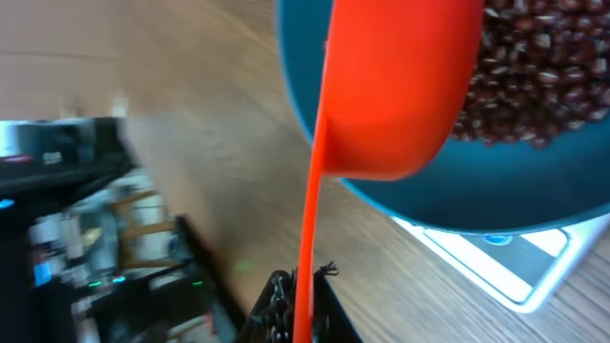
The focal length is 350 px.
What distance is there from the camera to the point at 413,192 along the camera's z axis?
14.5 centimetres

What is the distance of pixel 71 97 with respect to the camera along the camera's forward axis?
0.808m

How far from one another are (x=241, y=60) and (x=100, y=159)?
0.766ft

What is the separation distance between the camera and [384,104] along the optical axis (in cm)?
9.0

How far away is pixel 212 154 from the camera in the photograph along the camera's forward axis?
0.499 meters

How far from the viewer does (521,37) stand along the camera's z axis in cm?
13.3

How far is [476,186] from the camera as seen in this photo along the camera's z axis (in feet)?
0.465

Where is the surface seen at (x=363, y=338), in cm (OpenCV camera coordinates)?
(5.3, 15.0, 31.3)

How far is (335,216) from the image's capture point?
316 mm

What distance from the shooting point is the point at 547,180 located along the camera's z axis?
4.84 inches

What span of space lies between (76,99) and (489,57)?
3.040ft

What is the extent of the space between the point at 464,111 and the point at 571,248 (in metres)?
0.082

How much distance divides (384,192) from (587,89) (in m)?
0.083

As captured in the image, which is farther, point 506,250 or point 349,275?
point 349,275

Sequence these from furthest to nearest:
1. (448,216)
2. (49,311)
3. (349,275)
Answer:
(349,275), (49,311), (448,216)

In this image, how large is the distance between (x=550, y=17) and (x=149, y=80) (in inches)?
26.75

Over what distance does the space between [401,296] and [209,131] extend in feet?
1.123

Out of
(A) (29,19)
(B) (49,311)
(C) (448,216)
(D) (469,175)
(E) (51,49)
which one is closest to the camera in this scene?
(C) (448,216)

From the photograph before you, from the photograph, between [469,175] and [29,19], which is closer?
[469,175]

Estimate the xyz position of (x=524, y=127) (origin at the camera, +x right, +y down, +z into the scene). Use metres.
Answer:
(0.091, -0.018, 0.142)

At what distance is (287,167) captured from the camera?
14.21 inches

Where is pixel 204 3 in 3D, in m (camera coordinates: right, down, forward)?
(-0.131, -0.218, 0.444)

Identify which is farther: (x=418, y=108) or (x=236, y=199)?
(x=236, y=199)
